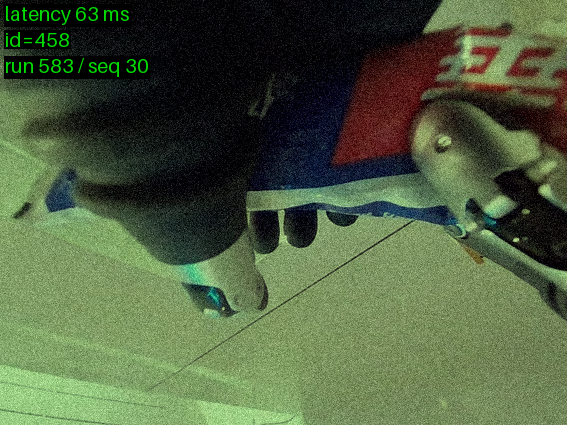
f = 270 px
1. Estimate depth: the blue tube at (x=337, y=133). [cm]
8.0 centimetres
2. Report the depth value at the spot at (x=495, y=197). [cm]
6.1 centimetres
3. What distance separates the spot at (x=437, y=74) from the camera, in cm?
6.9 centimetres
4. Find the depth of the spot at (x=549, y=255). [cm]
6.5 centimetres
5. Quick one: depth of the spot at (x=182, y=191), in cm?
6.2 centimetres
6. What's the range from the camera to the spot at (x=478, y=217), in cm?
6.7 centimetres
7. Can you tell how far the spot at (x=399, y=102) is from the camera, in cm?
7.1 centimetres
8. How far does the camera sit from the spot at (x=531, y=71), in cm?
7.0 centimetres
